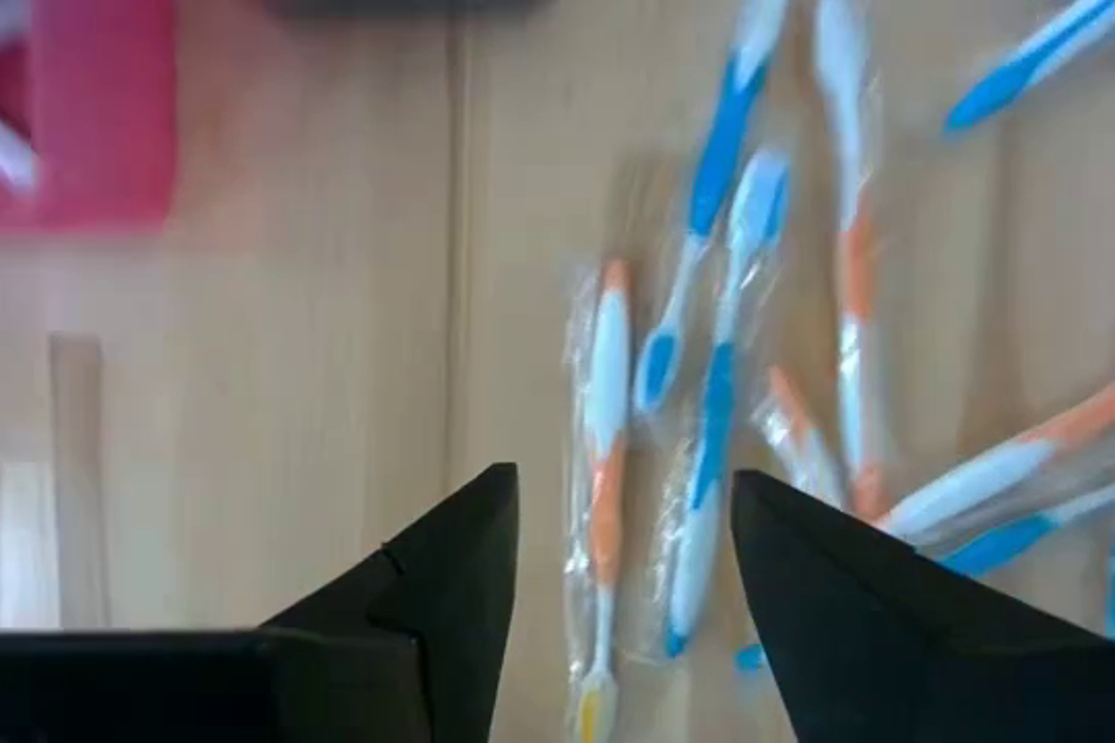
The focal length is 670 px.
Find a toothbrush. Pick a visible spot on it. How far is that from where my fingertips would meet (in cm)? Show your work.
Where the fingertips would meet: pixel (627, 494), depth ≈ 11.0 cm
Toothbrush: pixel (758, 209), depth ≈ 22.5 cm
Ahead = object depth − fingertip depth = 22.5 − 11.0 = 11.5 cm
Right of the fingertips ≈ 5.5 cm
Down from the fingertips ≈ -7.6 cm
Total distance = √(ahead² + right² + down²) = √(11.5² + 5.5² + (-7.6)²) = 14.8 cm
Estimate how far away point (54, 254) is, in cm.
25.8
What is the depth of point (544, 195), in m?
0.237
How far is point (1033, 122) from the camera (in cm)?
21.9
